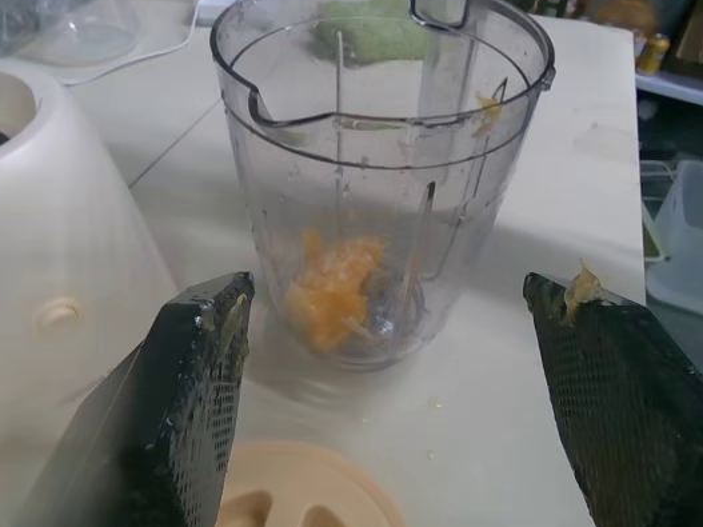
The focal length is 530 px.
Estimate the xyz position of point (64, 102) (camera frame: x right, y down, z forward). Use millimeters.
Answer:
(-130, -73, 231)

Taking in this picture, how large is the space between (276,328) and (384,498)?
0.395 feet

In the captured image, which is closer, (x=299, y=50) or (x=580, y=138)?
(x=299, y=50)

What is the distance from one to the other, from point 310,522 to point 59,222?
0.543 feet

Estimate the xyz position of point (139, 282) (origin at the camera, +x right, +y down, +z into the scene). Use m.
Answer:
(-0.108, 0.010, 0.265)

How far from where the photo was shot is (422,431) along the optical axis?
27.8 centimetres

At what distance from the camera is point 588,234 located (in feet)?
1.292

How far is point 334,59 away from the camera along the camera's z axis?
0.259m

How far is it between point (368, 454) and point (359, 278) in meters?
0.098

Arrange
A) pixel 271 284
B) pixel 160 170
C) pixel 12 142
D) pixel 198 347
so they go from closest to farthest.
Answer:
1. pixel 198 347
2. pixel 12 142
3. pixel 271 284
4. pixel 160 170

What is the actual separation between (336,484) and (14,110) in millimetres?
229

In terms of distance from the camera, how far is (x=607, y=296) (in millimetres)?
81

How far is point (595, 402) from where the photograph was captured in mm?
77

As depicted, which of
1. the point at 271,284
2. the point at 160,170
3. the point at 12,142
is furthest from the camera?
the point at 160,170

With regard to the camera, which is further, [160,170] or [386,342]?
[160,170]

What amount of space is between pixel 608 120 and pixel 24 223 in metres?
0.505

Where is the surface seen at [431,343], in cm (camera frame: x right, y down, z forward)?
(4.8, 4.8, 31.7)

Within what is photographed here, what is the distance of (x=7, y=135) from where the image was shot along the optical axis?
0.778ft

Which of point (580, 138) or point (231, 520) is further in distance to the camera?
point (580, 138)

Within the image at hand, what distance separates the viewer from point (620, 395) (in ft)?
0.230

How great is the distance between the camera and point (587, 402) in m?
0.079

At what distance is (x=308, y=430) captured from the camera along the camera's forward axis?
0.276 metres

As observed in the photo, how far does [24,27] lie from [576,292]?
640 mm
